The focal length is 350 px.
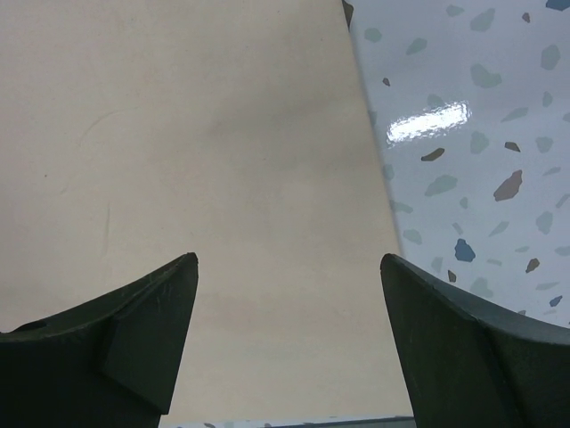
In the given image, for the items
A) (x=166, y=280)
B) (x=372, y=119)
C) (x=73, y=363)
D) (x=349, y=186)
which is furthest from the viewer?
(x=349, y=186)

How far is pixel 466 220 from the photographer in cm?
23.4

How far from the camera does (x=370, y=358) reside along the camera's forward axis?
31.2 centimetres

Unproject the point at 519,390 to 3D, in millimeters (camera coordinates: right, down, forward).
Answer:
(40, 30, 60)

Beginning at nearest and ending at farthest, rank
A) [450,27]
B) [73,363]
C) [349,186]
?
[73,363], [450,27], [349,186]

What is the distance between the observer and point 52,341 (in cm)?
5.9

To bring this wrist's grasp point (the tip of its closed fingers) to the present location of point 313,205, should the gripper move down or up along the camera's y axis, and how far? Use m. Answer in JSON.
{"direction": "up", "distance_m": 0.027}

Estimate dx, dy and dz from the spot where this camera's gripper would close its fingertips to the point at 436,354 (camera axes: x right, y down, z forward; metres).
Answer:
(0.040, 0.018, -0.057)

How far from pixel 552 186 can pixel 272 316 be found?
0.222 meters

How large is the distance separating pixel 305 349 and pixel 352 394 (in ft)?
0.249

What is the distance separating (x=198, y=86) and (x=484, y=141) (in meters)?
0.173

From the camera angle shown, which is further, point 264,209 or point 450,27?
point 264,209

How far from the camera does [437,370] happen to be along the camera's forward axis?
0.092 metres

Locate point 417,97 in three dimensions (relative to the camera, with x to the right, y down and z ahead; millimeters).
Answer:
(71, -69, 198)

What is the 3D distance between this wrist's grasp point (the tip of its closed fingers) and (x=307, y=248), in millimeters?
111

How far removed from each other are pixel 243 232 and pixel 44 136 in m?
0.151

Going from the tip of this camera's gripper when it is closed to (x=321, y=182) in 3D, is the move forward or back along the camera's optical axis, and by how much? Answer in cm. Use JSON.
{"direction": "forward", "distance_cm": 8.2}

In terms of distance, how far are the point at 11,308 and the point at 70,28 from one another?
0.918 ft

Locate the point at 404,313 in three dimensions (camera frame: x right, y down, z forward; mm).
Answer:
(38, 31, 117)

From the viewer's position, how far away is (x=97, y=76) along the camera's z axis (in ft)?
0.697

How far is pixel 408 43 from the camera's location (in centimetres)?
18.5

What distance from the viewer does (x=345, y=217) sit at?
0.796 feet

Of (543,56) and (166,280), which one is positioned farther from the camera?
(543,56)

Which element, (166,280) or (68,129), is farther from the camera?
(68,129)

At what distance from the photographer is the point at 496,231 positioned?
235mm

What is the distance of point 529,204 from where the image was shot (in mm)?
222
